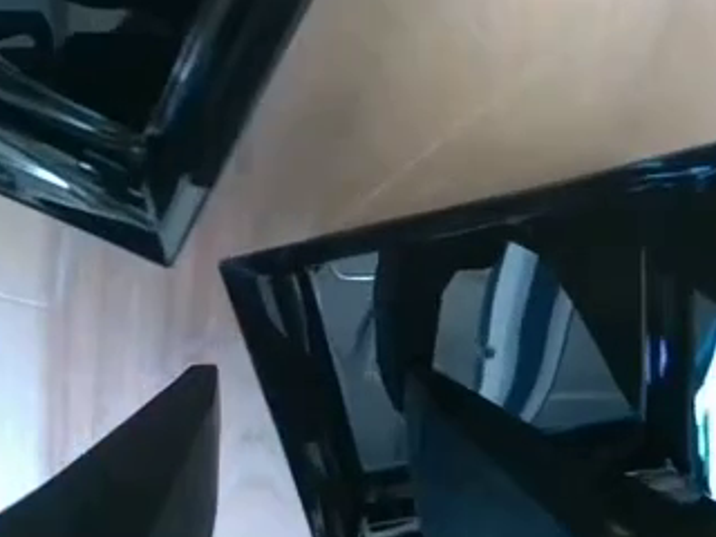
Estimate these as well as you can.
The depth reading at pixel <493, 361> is 0.113m.
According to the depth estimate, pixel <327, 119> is 0.109m from the camera.
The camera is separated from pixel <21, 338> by 0.123m.
